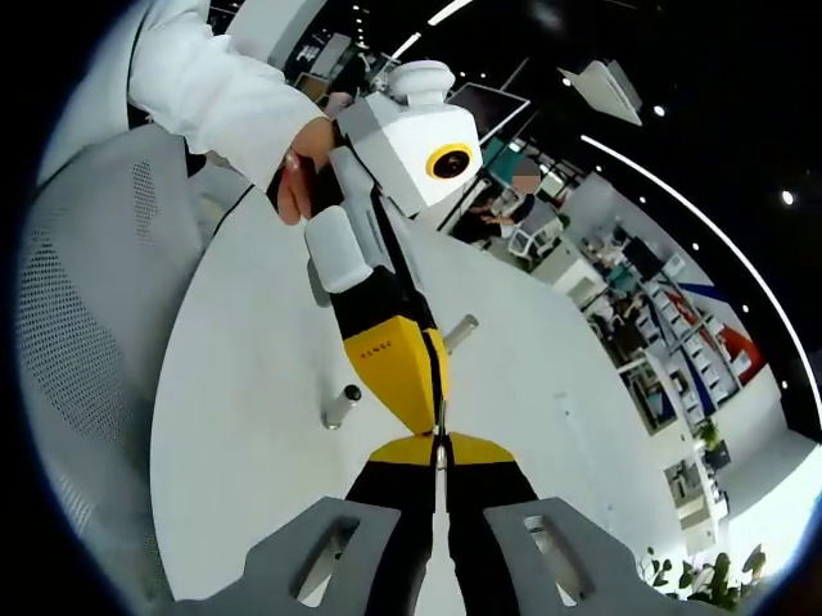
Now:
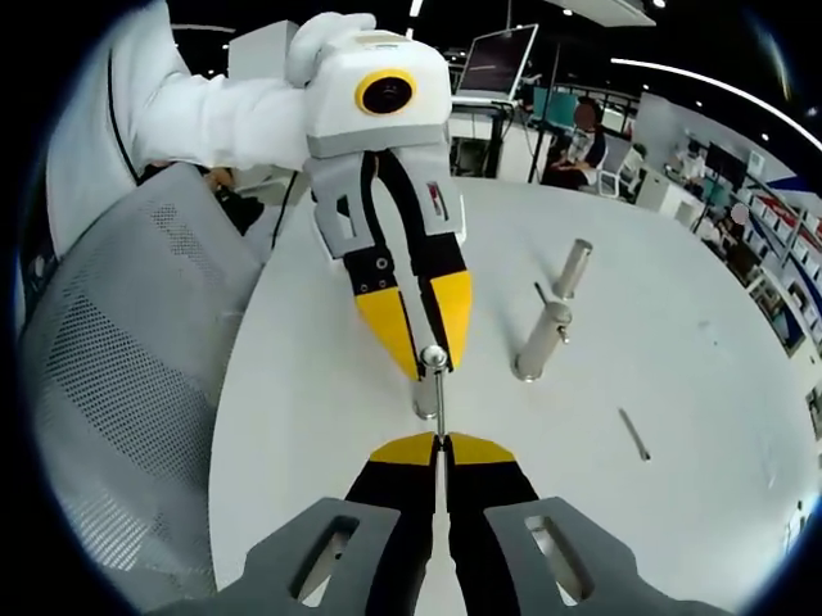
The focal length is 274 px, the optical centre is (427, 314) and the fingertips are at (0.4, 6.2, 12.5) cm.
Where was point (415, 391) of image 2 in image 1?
[327, 404]
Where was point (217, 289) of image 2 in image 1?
[163, 264]
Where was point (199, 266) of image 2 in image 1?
[153, 235]
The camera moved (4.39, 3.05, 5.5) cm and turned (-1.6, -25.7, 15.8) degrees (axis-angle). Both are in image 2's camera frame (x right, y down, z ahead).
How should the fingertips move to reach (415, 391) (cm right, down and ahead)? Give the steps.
Same point in image 1: (327, 404)
Lens distortion: too large to triangulate
Estimated depth ~ 17.9 cm
Right of the camera ~ -0.8 cm
Down from the camera ~ 5.2 cm
From the fingertips = (right, down, depth) - fingertips = (-0.8, 5.2, 17.9) - (0.4, 6.2, 12.5) = (-1.2, -1.0, 5.4) cm
Would closing now pinch that exact spot? no
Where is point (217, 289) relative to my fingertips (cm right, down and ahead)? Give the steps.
Same point in image 1: (163, 264)
Lens distortion: too large to triangulate
Estimated depth ~ 21.8 cm
Right of the camera ~ -21.5 cm
Down from the camera ~ -2.5 cm
From the fingertips = (right, down, depth) - fingertips = (-21.5, -2.5, 21.8) - (0.4, 6.2, 12.5) = (-21.9, -8.7, 9.3) cm
Would closing now pinch that exact spot? no
